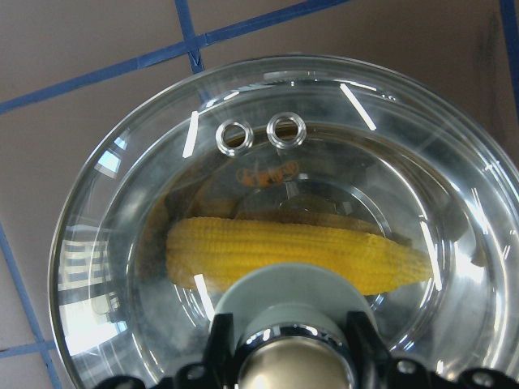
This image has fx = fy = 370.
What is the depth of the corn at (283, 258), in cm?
23.2
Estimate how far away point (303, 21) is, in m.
0.301
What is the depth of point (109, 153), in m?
0.194
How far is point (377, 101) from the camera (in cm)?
18.3
